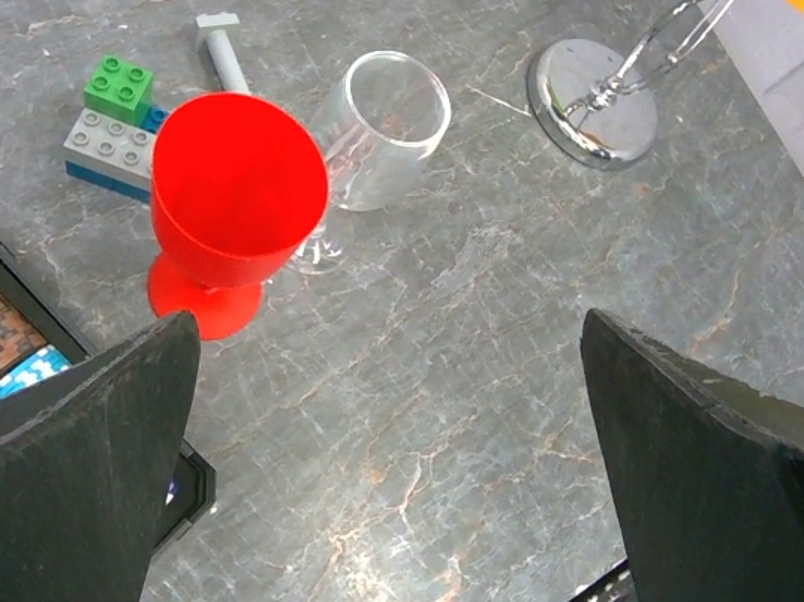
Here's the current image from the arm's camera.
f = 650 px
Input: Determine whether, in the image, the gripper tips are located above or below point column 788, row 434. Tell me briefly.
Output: The gripper tips appear above point column 788, row 434 in the image.
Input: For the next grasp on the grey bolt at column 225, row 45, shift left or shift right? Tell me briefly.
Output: In this image, the grey bolt at column 225, row 45 sits on the gripper's left.
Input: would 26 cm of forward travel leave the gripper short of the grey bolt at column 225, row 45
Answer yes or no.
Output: yes
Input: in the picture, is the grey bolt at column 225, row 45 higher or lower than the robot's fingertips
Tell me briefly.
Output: In the picture, the grey bolt at column 225, row 45 appears higher than the robot's fingertips.
